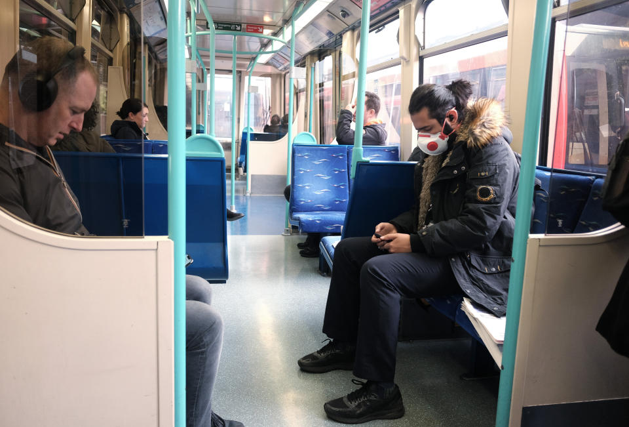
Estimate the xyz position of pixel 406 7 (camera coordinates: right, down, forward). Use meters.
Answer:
(0.88, -1.97, 4.99)

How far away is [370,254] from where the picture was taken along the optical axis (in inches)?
94.3

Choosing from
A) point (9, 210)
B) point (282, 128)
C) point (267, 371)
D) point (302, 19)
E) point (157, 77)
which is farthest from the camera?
point (282, 128)

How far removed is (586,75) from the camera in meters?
1.49

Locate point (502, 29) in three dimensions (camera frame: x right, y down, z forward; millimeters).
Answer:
(1316, -1286, 3652)

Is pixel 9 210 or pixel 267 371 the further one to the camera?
pixel 267 371

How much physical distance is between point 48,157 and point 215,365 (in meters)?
0.79

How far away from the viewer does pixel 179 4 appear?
1.24m

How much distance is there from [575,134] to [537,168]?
3.28ft

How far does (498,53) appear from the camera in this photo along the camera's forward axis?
12.8 ft

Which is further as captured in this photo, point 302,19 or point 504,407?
point 302,19

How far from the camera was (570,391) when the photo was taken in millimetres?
1596

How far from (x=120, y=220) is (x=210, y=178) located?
3.87 ft

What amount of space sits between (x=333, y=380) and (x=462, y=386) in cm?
56

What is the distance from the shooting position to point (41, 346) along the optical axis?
1.21 m

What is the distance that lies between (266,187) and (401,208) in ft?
21.4

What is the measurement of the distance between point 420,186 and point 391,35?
3.85 meters

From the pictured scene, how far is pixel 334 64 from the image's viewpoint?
7.55 meters

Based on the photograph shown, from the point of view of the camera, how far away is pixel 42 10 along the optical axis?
3.53 feet

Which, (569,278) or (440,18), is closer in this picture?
(569,278)

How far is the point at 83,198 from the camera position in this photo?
47.2 inches

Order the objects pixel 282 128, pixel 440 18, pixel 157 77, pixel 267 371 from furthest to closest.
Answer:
pixel 282 128
pixel 440 18
pixel 267 371
pixel 157 77

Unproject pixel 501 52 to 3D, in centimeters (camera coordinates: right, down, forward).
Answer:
(139, -119, 386)
